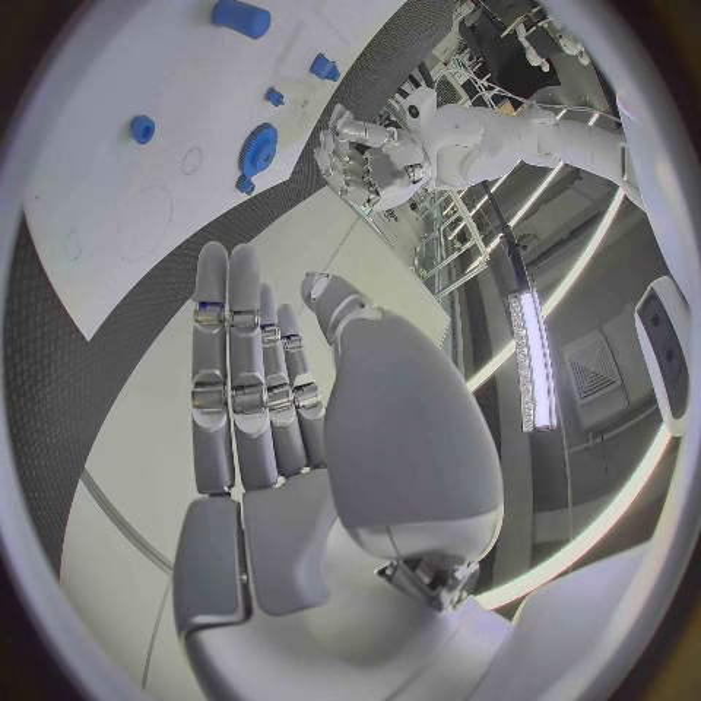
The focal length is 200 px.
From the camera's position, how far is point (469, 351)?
2.330 metres

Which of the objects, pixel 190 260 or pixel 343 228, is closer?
pixel 190 260

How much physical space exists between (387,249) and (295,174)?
0.955m

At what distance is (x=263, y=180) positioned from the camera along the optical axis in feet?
0.835

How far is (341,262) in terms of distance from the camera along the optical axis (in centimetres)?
106.5

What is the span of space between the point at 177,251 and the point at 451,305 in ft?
9.925

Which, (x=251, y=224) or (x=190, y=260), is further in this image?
(x=251, y=224)

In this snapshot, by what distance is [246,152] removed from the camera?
0.535ft

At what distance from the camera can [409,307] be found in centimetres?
125.5

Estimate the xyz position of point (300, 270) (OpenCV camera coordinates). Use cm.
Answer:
(-22.3, -32.0, 95.2)

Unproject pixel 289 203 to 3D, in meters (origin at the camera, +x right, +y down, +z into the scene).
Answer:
(-0.141, -0.304, 0.447)

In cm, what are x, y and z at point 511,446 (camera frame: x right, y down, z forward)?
(179.1, 82.4, 155.3)

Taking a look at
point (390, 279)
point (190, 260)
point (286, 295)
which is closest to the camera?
point (190, 260)

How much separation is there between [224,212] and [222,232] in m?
0.043

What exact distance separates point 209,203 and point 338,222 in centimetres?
101.3

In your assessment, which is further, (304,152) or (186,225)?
(304,152)

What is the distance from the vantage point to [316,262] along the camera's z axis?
99.7cm

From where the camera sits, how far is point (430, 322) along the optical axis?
1333 mm

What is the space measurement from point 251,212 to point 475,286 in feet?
10.646

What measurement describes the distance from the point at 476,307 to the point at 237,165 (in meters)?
3.139

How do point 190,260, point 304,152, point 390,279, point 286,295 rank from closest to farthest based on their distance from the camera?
point 190,260, point 304,152, point 286,295, point 390,279

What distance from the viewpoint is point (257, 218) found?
338 millimetres

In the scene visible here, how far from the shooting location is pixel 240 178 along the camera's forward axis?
0.192 meters
